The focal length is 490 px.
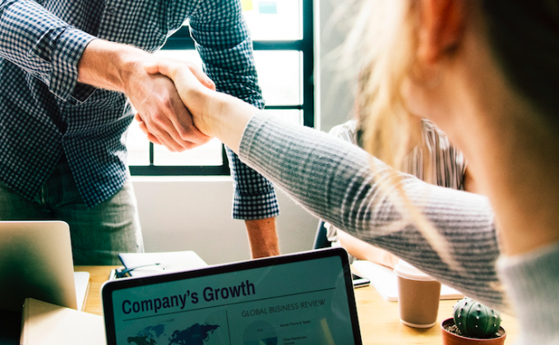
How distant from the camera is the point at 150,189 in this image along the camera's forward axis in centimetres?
289

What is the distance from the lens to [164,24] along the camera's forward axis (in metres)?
1.45

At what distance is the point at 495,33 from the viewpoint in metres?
0.30

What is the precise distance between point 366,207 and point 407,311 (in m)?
0.40

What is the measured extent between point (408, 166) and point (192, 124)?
1099mm

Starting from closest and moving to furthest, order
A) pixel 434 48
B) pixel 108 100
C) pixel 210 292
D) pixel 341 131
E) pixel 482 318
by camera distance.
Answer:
pixel 434 48 < pixel 210 292 < pixel 482 318 < pixel 108 100 < pixel 341 131

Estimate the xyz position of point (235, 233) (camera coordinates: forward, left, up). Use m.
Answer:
(2.94, 0.26, -0.36)

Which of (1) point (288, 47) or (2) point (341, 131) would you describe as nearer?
(2) point (341, 131)

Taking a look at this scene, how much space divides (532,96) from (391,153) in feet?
0.72

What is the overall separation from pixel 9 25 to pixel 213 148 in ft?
7.25

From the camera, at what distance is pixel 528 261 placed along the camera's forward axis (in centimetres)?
33

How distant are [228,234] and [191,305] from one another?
7.63 feet

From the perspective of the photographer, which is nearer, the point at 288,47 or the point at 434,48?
the point at 434,48

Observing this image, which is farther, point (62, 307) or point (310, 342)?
point (62, 307)

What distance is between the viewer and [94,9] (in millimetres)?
1363

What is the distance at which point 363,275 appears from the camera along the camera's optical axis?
1.27m

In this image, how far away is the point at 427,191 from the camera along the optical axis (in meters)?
0.67

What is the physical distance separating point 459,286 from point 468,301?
0.25 metres

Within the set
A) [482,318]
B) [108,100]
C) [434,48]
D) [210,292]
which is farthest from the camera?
[108,100]

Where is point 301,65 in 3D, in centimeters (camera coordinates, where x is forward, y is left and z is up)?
(313, -14, 69)

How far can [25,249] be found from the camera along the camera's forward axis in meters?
0.85

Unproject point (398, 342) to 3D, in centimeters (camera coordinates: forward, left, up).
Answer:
(92, -21, -30)

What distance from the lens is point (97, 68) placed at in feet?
3.20
